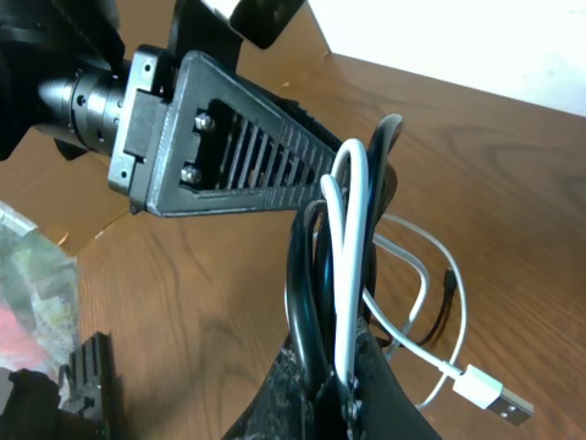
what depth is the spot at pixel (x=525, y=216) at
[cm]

44.1

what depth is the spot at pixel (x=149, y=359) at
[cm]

61.3

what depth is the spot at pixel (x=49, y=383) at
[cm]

50.3

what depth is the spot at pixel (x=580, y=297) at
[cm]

35.9

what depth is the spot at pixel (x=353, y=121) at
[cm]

75.0

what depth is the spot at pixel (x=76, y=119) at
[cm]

20.5

